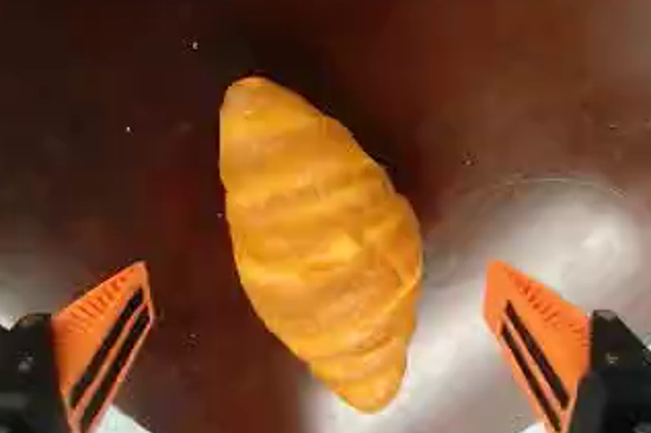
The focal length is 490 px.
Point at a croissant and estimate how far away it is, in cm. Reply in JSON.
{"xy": [323, 230], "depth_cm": 16.1}
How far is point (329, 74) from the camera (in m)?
0.186
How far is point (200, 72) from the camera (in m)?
0.185
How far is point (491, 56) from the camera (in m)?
0.185
